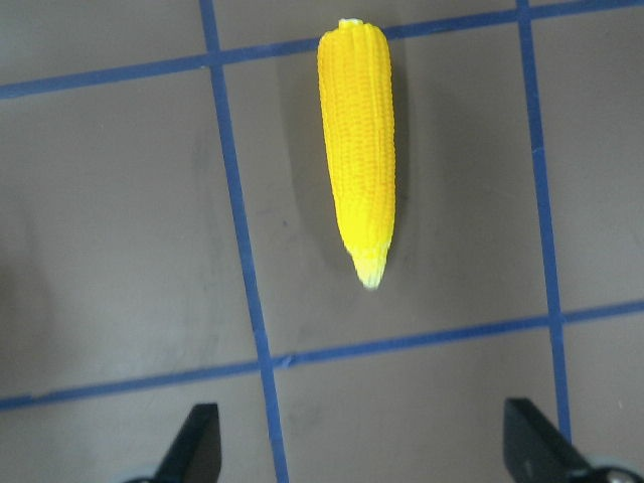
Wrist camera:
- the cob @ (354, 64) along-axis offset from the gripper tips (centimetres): 17.0
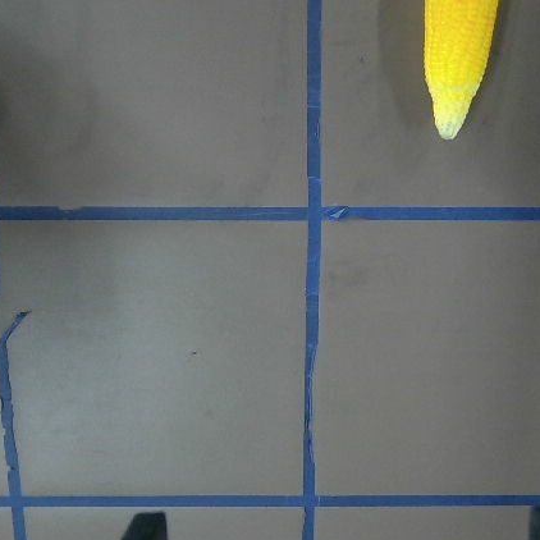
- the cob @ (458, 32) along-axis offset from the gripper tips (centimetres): 24.0
